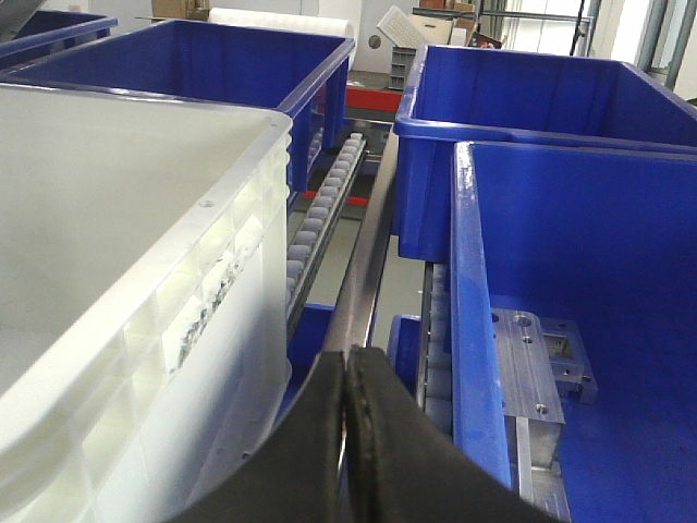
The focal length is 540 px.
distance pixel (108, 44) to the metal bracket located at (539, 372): 73.9 cm
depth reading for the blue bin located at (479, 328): 27.7 cm
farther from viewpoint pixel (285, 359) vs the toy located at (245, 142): toy not found
